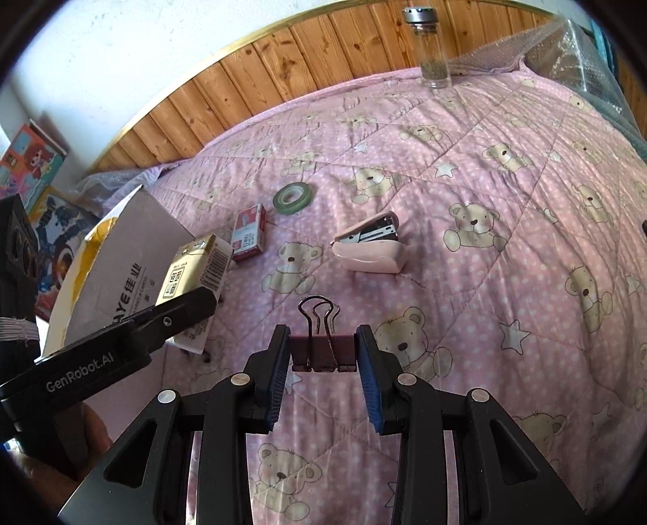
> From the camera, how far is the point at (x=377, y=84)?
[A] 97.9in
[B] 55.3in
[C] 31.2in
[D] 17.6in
[D] 17.6in
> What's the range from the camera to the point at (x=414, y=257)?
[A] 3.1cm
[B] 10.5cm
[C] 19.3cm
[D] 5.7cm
[C] 19.3cm
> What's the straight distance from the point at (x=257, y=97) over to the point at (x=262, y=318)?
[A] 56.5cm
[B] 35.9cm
[A] 56.5cm
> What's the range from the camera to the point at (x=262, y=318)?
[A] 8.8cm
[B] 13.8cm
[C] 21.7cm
[C] 21.7cm
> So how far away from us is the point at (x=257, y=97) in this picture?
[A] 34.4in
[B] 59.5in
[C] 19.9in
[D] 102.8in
[C] 19.9in
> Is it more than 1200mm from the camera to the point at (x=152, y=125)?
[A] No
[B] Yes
[A] No
